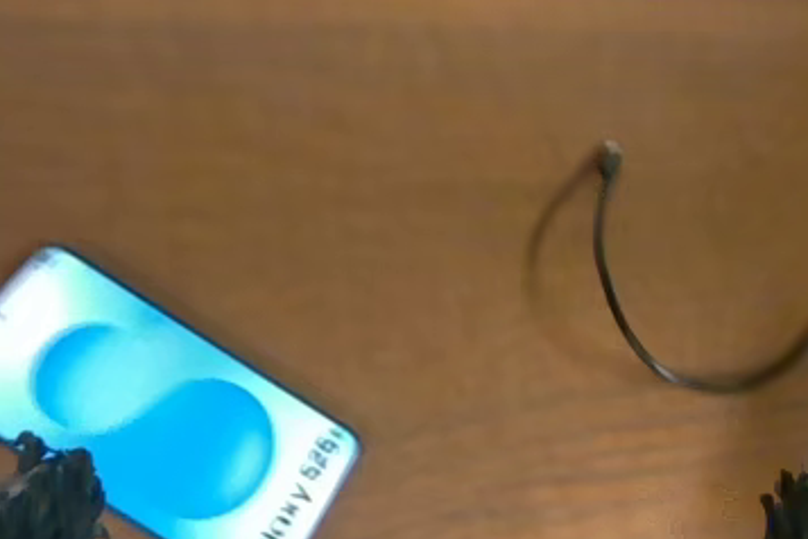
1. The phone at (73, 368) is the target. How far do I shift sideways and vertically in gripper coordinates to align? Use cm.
Left: 15.0cm; down: 10.0cm
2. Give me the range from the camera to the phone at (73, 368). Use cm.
29.3cm
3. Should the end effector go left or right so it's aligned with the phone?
Left
